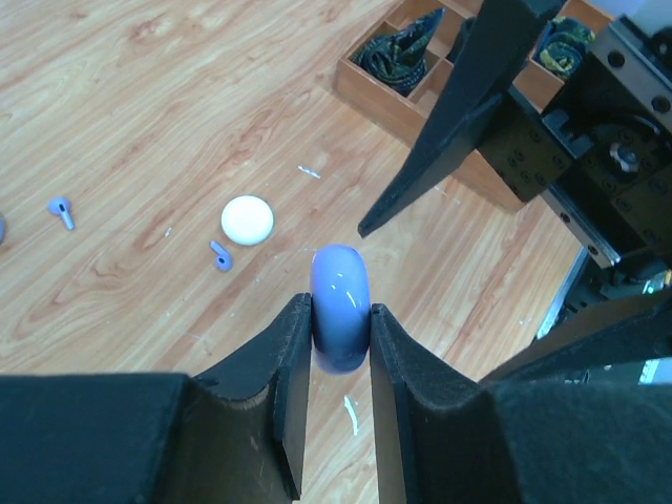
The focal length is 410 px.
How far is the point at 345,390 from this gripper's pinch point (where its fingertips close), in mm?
246

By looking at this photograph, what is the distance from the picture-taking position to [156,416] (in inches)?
1.32

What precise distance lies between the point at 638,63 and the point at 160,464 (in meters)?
0.162

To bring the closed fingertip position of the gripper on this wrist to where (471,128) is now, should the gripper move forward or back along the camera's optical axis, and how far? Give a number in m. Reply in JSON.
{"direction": "forward", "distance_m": 0.024}

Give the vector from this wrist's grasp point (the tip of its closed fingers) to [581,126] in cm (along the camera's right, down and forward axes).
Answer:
(9.9, -7.2, 1.8)

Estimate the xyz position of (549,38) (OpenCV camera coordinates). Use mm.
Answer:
(262, -274, 512)

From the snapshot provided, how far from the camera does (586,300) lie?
44.3 cm

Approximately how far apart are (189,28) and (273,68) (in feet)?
0.366

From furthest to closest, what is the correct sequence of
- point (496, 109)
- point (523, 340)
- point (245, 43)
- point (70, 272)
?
point (245, 43) → point (523, 340) → point (70, 272) → point (496, 109)

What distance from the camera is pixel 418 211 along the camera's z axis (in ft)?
1.487

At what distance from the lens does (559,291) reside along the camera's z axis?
451 mm

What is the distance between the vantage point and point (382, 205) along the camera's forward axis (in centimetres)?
19.1

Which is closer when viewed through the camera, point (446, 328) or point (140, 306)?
point (140, 306)

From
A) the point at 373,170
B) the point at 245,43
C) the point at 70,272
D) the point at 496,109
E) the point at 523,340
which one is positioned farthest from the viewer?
the point at 245,43

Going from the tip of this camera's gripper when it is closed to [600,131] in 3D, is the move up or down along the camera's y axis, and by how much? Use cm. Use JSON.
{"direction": "up", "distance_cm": 6.8}

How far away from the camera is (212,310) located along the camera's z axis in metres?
0.375

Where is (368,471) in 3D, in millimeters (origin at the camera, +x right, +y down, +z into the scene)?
(22, 186, 352)

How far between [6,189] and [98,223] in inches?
3.52

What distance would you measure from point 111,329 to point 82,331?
0.023 meters

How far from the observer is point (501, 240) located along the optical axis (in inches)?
18.08

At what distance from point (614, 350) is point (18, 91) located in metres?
0.547

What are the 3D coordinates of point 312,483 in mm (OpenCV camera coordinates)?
(-25, 190, 341)

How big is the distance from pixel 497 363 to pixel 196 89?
435mm

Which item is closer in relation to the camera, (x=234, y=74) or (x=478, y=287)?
(x=478, y=287)

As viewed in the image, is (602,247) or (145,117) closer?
(602,247)

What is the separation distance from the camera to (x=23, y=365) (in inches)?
13.06

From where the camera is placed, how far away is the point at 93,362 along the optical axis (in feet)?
1.123
